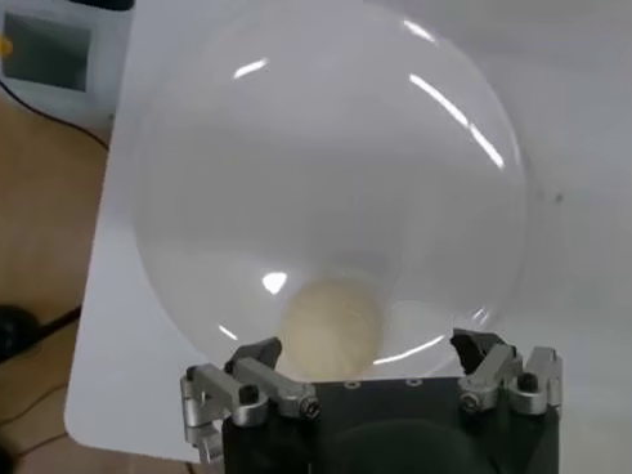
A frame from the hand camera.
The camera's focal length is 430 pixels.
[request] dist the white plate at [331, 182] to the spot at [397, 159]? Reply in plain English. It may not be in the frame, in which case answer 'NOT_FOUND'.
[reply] Measured point to point, the white plate at [331, 182] and the spot at [397, 159] are 0.058 metres apart.
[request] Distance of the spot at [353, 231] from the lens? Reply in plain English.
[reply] The spot at [353, 231] has a depth from the camera of 0.355 metres.
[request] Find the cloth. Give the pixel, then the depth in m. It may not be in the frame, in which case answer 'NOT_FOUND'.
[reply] NOT_FOUND
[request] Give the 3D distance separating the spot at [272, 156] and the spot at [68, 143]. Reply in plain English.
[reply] The vector from the spot at [272, 156] to the spot at [68, 143] has a length of 0.913 metres.
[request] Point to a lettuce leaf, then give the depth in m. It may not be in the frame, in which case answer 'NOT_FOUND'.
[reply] NOT_FOUND
